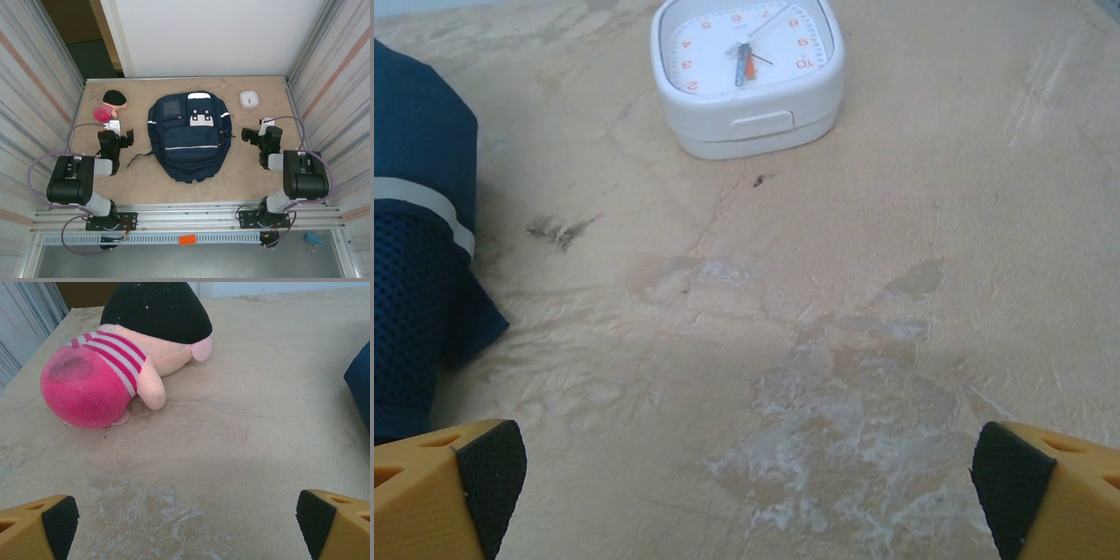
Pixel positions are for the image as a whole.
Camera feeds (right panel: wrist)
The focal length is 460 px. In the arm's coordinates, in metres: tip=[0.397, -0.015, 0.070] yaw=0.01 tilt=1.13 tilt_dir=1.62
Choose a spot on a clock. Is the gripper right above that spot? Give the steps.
Clock: at (747, 70)
Spot straight below the gripper: (763, 503)
Error right in the picture ~ -0.003 m
Error up in the picture ~ 0.183 m
Picture right, in the arm's axes = (cos(yaw), sin(yaw)) = (cos(0.01), sin(0.01)) = (1.000, 0.010)
Picture up, in the arm's axes = (-sin(yaw), cos(yaw)) = (-0.010, 1.000)
Move = error right * picture right + error up * picture up = -0.003 * (1.000, 0.010) + 0.183 * (-0.010, 1.000) = (-0.005, 0.183) m
Goal = tip + move = (0.397, -0.015) + (-0.005, 0.183) = (0.392, 0.168) m
Distance to move = sqrt((-0.005)**2 + 0.183**2) = 0.183 m
Lined up (within 0.02 m)? 0.183 >= 0.02, so no
